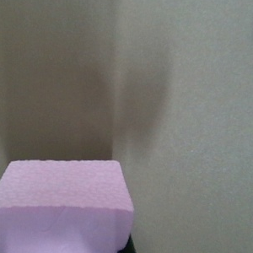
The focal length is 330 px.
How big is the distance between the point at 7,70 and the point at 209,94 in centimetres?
11.7

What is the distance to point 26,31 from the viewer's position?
18.2cm

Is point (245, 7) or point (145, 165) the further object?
point (145, 165)

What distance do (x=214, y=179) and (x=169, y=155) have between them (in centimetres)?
3.0

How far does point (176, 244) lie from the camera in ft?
0.696

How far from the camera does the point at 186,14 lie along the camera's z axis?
17.7cm

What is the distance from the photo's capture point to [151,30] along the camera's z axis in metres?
0.180

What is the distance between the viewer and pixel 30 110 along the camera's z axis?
193mm

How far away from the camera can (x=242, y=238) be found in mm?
209

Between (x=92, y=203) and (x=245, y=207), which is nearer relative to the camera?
(x=92, y=203)

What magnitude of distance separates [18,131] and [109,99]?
6.0cm

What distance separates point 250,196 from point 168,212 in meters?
0.049

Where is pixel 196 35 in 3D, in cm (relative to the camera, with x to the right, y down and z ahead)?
(3.6, -4.8, 18.0)

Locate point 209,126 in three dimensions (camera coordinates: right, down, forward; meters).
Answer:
(0.046, 0.000, 0.192)

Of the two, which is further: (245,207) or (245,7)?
(245,207)

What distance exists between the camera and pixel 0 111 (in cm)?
19.4

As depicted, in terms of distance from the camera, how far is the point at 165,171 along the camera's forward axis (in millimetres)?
200
